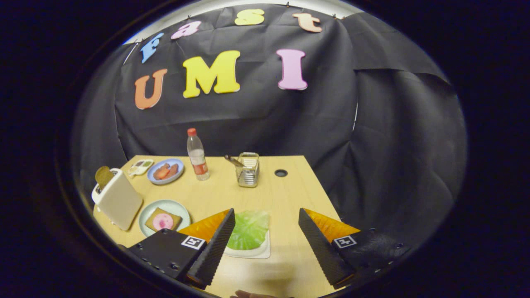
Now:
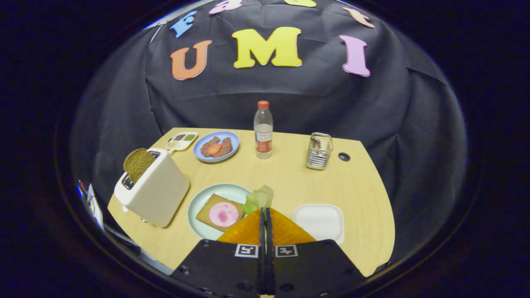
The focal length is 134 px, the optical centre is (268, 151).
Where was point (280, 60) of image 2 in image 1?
[221, 87]
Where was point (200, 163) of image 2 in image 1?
[152, 185]
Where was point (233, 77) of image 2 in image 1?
[183, 106]
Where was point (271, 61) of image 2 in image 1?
[213, 89]
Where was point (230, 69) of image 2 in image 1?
[180, 98]
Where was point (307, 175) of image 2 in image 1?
[239, 193]
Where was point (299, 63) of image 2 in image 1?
[237, 87]
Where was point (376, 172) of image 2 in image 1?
[320, 184]
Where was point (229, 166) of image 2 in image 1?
[173, 187]
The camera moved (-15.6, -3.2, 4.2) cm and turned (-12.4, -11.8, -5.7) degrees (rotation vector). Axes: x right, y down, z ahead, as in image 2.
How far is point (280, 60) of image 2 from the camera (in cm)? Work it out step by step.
Same point in image 1: (221, 87)
Lens distortion: too large to triangulate
Depth by eye ≈ 51.9 cm
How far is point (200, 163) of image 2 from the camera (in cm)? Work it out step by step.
Same point in image 1: (152, 185)
Lens distortion: too large to triangulate
Depth by eye ≈ 47.6 cm
